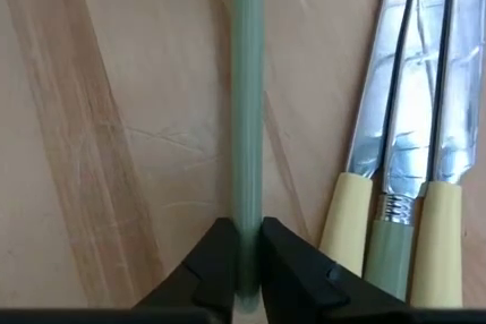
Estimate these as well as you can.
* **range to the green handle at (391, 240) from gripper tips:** 0.042 m
